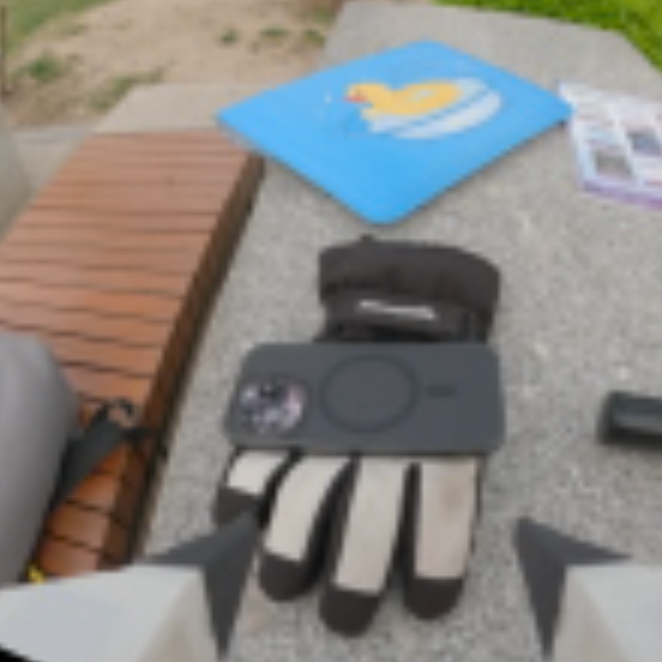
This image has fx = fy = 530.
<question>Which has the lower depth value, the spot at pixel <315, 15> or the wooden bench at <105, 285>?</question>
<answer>The wooden bench at <105, 285></answer>
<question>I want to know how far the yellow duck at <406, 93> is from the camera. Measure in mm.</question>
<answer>517mm</answer>
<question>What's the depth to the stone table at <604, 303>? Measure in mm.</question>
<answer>359mm</answer>
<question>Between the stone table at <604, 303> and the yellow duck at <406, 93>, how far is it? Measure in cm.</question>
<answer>31.1cm</answer>
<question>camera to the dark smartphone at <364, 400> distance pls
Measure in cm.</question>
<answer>27.6cm</answer>
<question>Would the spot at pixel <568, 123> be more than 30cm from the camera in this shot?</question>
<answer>Yes</answer>
